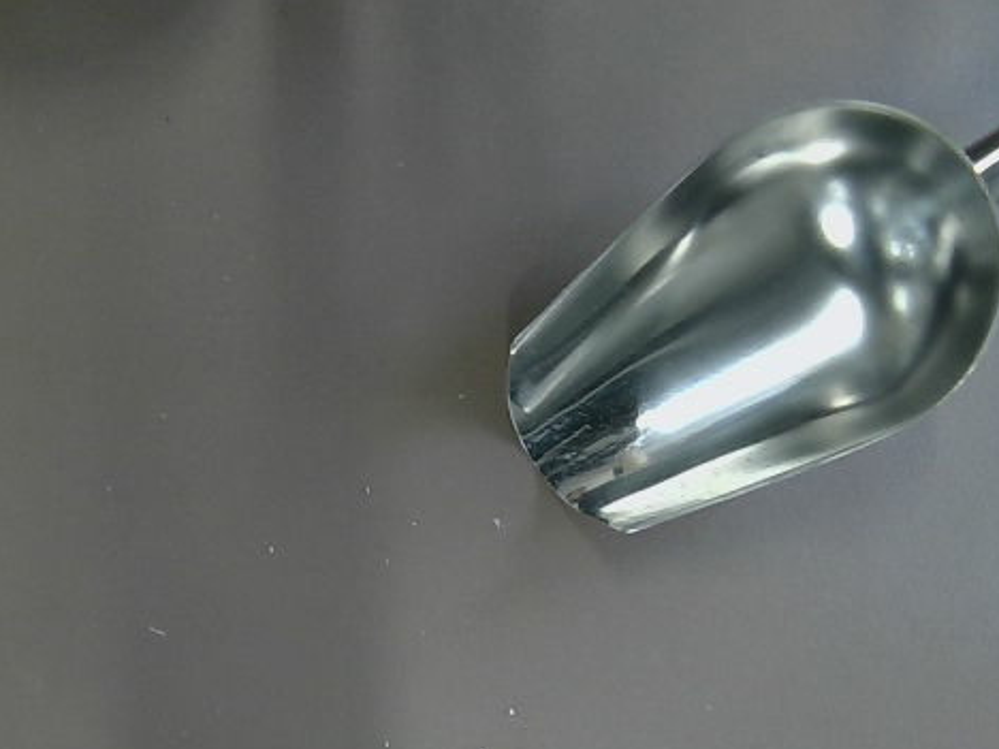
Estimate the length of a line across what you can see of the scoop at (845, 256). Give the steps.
Actual size ≈ 9.4 cm
Edge pixels: (792, 116), (908, 419)
Apparent size = sqrt((908 - 792)^2 + (419 - 116)^2) = 324 px
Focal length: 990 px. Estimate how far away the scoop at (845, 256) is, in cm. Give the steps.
Depth = focal length * actual size / apparent size = 990 * 9.4 / 324 = 28.7 cm
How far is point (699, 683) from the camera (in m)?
0.323
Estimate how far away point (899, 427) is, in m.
0.292
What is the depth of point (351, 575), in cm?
32.4
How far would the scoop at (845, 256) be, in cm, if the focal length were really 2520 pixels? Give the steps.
Depth = focal length * actual size / apparent size = 2520 * 9.4 / 324 = 73.1 cm
